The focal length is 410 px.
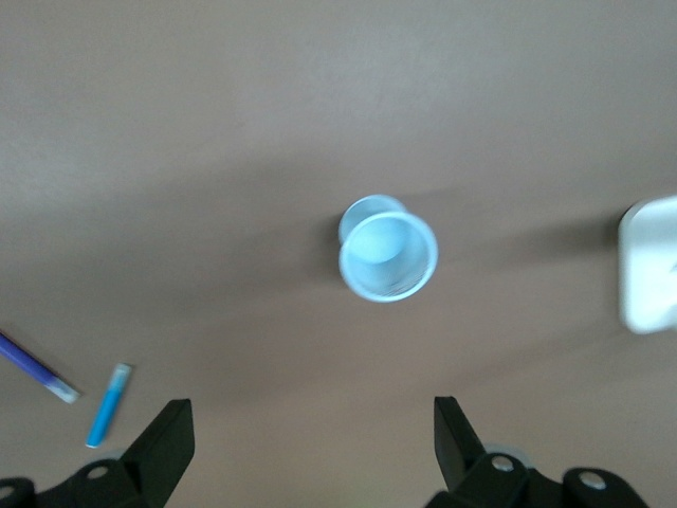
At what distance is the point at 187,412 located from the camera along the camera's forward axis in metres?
0.143

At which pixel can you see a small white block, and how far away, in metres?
(652, 265), 0.484 metres

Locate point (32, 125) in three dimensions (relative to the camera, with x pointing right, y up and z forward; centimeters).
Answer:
(-32.6, 13.8, 42.8)

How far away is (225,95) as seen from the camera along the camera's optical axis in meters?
0.425

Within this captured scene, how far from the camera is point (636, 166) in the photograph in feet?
1.516

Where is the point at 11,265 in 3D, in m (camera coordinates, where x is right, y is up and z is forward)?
(-0.388, -0.011, 0.476)

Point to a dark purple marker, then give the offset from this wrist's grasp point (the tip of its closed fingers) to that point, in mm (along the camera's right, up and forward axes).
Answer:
(37, 372), offset (-371, -87, 346)

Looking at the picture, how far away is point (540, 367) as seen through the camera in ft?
1.791

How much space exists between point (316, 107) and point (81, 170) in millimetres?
267

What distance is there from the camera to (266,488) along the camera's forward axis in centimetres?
59.8

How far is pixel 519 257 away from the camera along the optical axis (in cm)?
49.4

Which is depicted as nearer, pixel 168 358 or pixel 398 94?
pixel 398 94

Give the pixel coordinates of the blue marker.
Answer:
(107, 403)

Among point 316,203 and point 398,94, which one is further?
point 316,203

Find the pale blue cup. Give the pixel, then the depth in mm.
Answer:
(387, 254), 482 mm

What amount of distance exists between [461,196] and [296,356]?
284 millimetres

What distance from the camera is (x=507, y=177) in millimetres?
462

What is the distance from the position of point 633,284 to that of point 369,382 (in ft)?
1.140

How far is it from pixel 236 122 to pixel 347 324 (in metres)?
0.270

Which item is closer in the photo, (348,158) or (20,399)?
(348,158)

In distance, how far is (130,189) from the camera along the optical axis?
1.488ft
